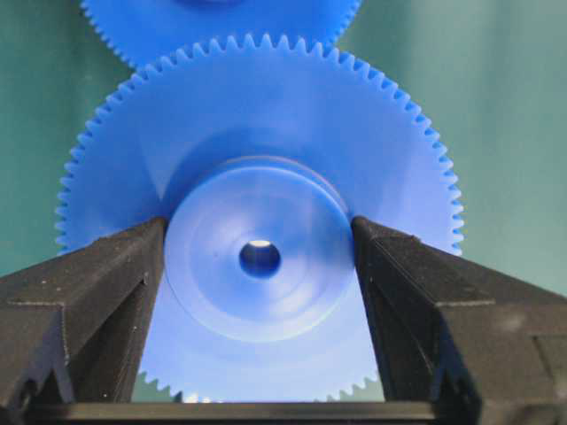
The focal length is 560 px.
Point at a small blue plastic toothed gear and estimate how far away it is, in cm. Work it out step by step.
Location: (143, 30)
Edges: (100, 33), (340, 33)
Size in pixels = 340 − 100 = 240 px
True size ≈ 11.8 cm
Depth = focal length × true size / size in pixels = 560 × 11.8 / 240 = 27.5 cm
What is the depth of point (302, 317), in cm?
16.5
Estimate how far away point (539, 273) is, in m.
0.337
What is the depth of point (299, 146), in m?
0.165
